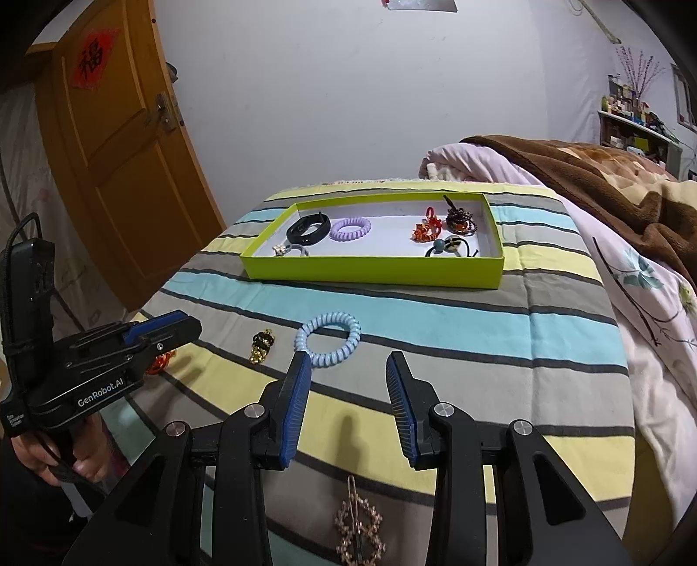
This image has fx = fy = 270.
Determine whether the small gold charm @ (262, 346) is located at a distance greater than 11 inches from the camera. No
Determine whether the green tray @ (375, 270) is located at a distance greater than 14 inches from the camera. No
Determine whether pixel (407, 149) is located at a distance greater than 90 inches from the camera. No
